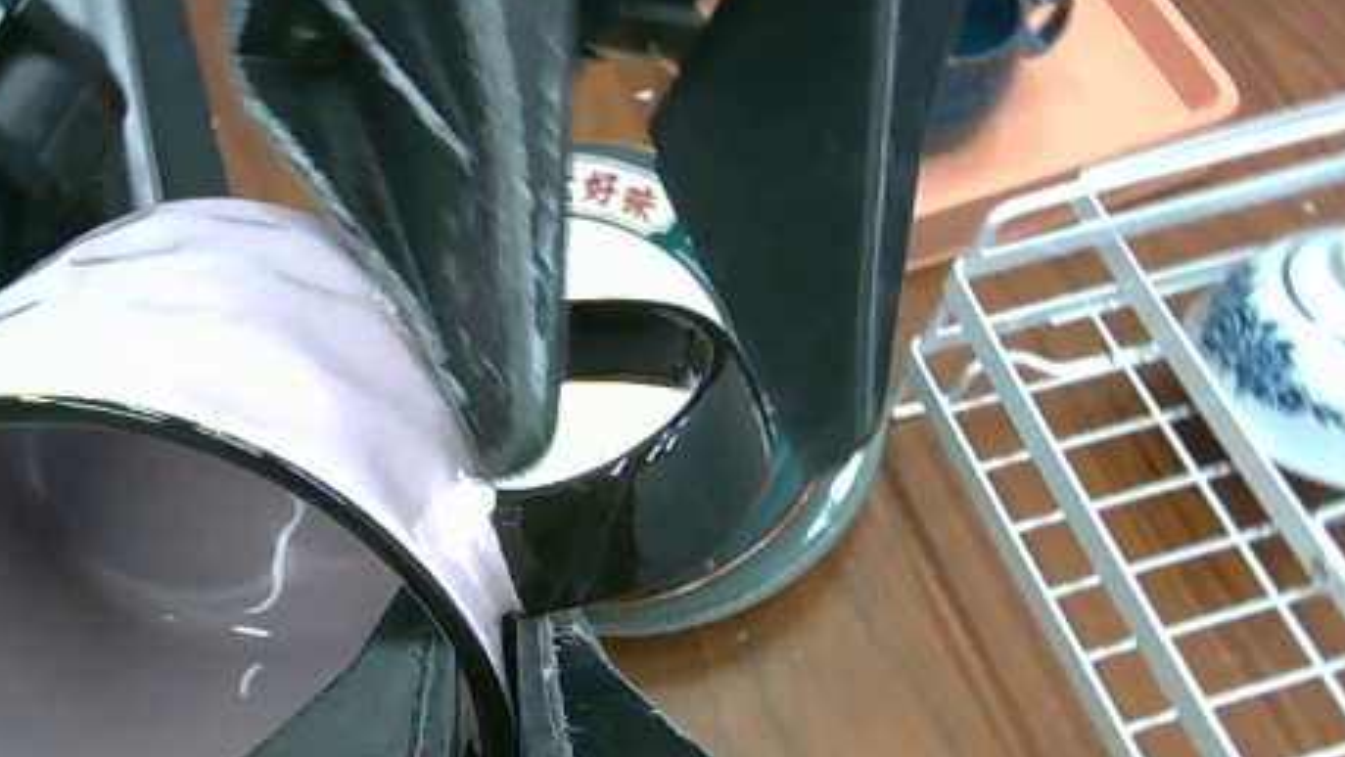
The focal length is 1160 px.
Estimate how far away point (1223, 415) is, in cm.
42.0
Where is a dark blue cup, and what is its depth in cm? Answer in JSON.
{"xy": [997, 36], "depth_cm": 51.7}
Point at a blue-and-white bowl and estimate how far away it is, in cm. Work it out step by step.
Position in the image: (1311, 330)
Opposite edges: (1305, 236), (1305, 473)
Span in pixels = 473 - 236 = 237 px
True span ≈ 8.8 cm
Distance from the camera = focal length * true span / span in pixels = 1160 * 8.8 / 237 = 43.1 cm
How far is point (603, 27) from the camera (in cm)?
19.1
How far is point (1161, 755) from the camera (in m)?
0.42
